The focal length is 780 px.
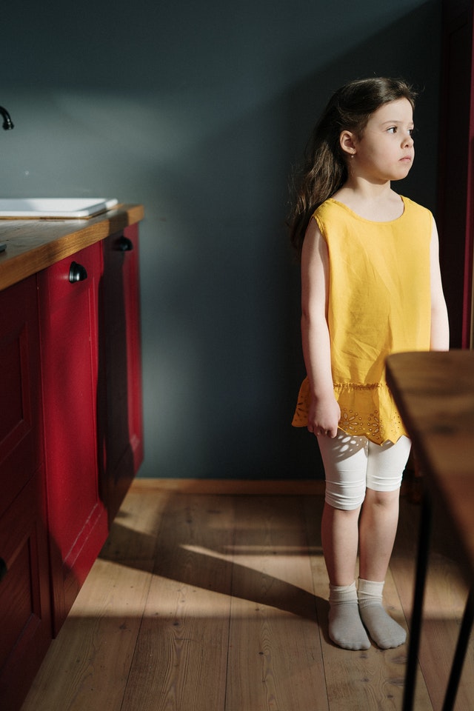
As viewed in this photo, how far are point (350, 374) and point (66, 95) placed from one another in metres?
1.17

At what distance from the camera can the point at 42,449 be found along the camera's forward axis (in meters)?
1.33

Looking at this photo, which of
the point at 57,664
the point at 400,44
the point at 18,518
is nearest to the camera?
the point at 18,518

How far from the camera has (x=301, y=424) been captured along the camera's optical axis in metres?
1.67

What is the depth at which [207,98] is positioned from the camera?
2.13 metres

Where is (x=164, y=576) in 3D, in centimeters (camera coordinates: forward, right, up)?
(187, -18, -53)

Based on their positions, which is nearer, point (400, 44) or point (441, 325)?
point (441, 325)

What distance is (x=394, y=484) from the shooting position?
1656mm

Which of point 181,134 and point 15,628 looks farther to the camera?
point 181,134

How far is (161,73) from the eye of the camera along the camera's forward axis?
2.12 meters

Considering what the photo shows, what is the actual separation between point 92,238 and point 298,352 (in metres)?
0.82

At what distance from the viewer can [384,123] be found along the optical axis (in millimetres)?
1541

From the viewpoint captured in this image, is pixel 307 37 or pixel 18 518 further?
pixel 307 37

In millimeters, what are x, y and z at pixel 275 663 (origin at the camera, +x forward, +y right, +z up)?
(1527, 75, -604)

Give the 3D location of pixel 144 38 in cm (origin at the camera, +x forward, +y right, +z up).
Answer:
(210, -25, 85)

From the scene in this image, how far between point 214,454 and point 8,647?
1212 millimetres

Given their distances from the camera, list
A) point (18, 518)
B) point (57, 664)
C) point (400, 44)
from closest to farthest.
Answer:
point (18, 518) < point (57, 664) < point (400, 44)

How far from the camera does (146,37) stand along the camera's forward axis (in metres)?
2.10

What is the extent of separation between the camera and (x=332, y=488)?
1.64 metres

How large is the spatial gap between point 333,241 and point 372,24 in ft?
2.82

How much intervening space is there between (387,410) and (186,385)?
874 millimetres

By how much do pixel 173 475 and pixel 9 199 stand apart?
3.04 ft

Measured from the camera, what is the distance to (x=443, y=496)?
1.59ft
